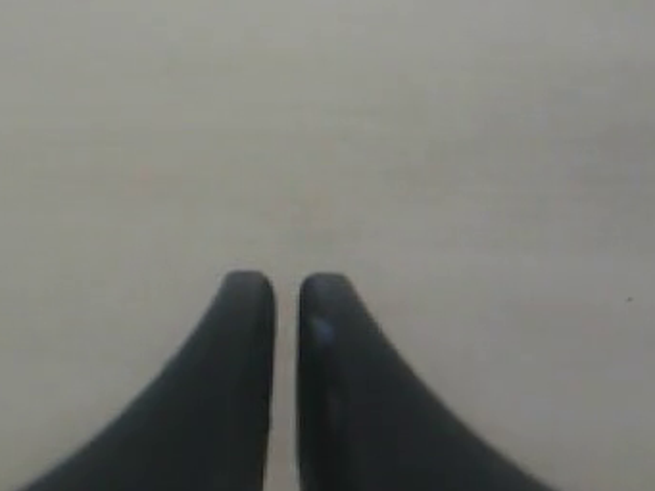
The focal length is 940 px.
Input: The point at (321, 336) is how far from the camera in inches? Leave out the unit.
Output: 3.9
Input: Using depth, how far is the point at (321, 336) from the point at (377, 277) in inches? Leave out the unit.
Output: 9.3
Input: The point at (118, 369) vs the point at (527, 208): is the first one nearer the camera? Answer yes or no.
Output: yes
